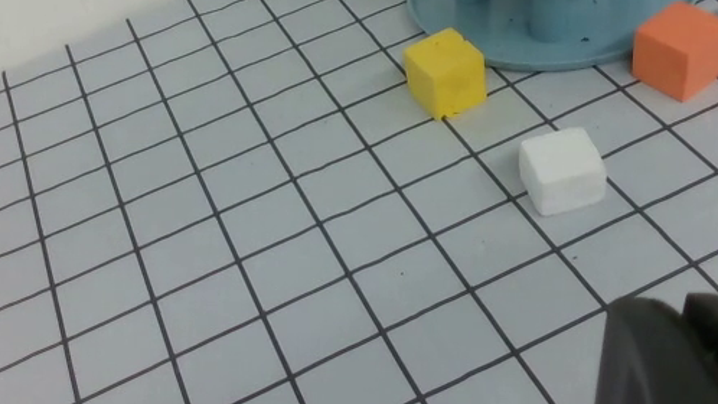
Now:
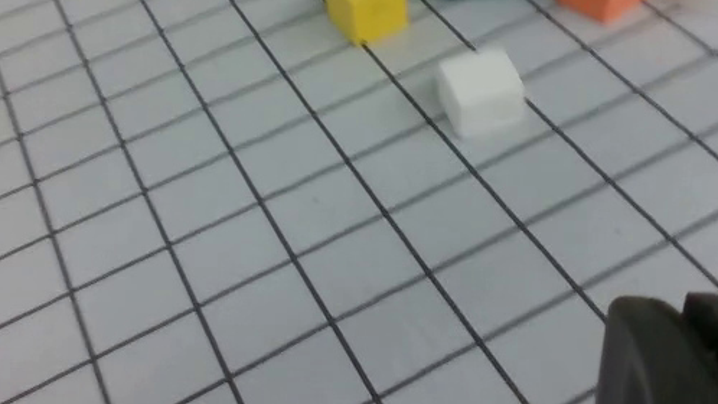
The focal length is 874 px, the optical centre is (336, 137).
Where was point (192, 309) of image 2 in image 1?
[286, 379]
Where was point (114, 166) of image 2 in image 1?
[210, 236]
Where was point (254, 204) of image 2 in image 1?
[342, 276]
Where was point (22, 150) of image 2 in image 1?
[124, 218]
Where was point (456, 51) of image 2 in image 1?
[537, 128]
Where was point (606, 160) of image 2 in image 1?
[689, 243]
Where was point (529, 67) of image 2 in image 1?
[611, 146]
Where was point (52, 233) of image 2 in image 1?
[154, 299]
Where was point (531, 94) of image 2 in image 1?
[612, 174]
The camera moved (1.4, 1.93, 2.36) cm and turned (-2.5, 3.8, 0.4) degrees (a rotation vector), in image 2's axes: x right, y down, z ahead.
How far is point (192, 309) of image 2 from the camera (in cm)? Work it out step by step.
Same point in image 1: (286, 379)
Lens distortion: small
Without the rotation = (286, 379) rotated by (2.5, -3.8, -0.4) degrees = (230, 340)
Parallax in x = 230 − 192 = 38 px
Pixels from centre = 230 − 336 = -106 px
Depth = (focal length × move right − pixels from centre × move ahead) / parallax = (874 × 1.4 − (-106) × 2.36) / 38 = (1223.6 − (-250.16)) / 38 = 1473.76 / 38 = 38.8 cm
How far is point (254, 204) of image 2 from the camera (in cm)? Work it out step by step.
Same point in image 1: (342, 276)
Lens distortion: small
Without the rotation = (342, 276) rotated by (2.5, -3.8, -0.4) degrees = (285, 237)
Parallax in y = 237 − 204 = 33 px
Pixels from centre = 237 − 137 = 100 px
Depth = (focal length × move down − pixels from centre × move ahead) / parallax = (874 × 1.93 − 100 × 2.36) / 33 = (1686.82 − 236) / 33 = 1450.82 / 33 = 44.0 cm
